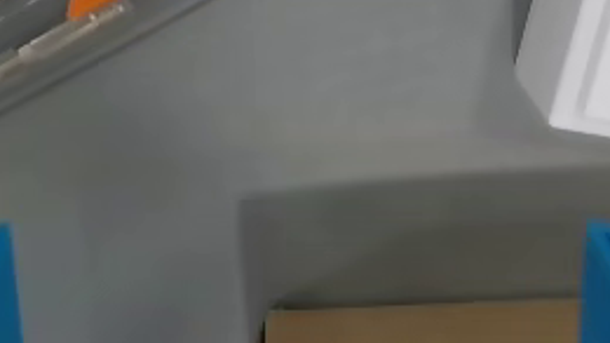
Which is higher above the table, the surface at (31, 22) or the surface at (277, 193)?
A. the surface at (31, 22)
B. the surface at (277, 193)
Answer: A
